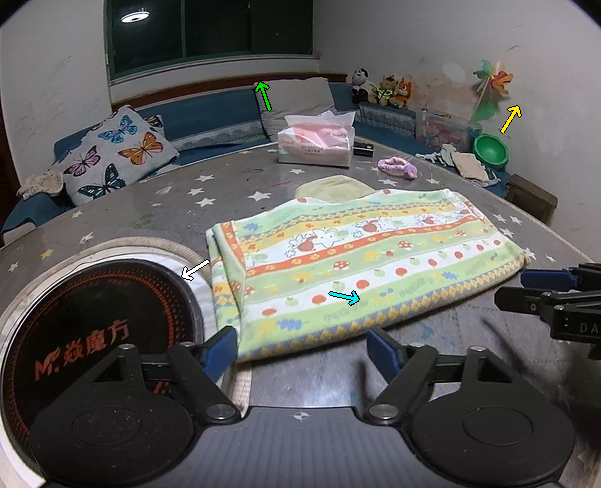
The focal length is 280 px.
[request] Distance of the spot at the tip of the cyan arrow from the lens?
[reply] 0.190 metres
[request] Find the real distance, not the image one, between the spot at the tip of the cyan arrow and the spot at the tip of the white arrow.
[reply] 0.158 metres
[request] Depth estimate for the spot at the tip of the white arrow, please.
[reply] 0.242 metres
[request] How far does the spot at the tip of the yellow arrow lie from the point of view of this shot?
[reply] 1.130 metres
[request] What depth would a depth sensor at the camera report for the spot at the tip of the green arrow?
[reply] 1.570 metres
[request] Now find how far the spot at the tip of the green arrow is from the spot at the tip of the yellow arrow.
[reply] 1.679 metres
